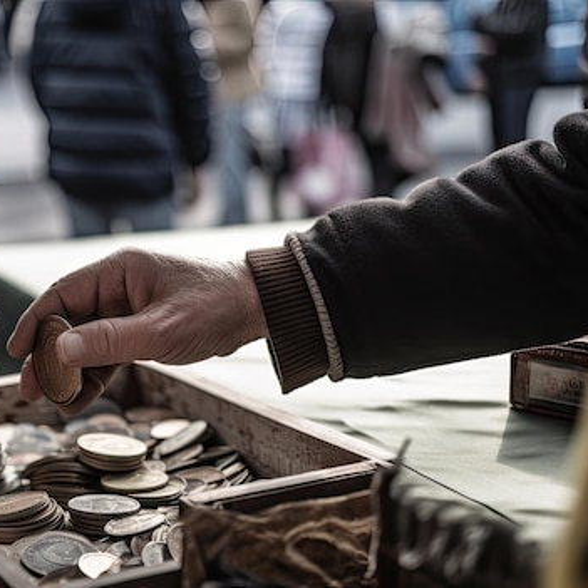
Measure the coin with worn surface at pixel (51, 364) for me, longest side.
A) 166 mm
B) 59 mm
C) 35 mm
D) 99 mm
B)
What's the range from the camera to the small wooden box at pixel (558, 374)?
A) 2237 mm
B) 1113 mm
B)
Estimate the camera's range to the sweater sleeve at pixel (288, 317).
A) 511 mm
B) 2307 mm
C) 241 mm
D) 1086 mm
D)
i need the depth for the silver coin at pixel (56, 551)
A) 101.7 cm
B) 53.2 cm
A)
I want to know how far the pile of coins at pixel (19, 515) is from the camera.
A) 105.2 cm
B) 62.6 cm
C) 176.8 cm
A)
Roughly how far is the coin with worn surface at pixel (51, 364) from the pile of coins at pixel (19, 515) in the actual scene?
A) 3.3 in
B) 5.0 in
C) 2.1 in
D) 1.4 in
B)
